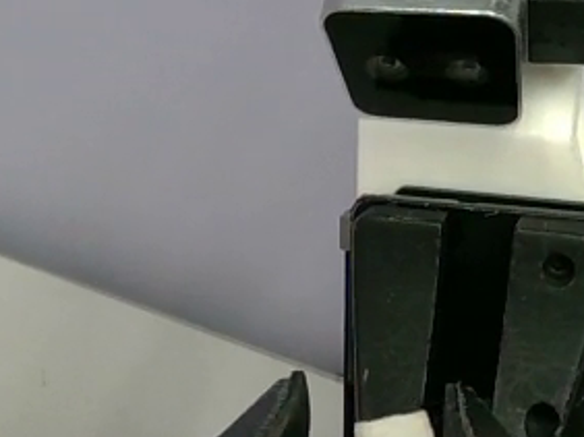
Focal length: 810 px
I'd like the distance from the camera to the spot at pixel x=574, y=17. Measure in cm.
17.1 cm
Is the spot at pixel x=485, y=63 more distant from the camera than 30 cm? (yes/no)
no
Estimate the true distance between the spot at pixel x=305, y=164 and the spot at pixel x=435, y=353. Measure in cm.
56.8 cm
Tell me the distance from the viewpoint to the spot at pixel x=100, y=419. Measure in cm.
68.8 cm
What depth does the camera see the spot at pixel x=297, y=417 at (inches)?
4.8 in
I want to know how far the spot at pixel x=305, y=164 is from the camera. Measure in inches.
29.2 in
